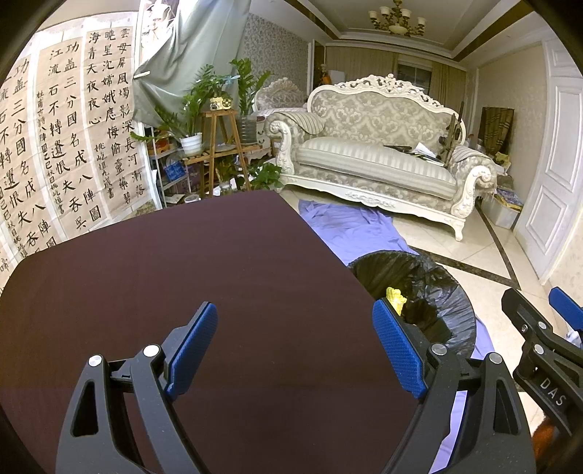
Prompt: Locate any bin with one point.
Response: (437, 288)

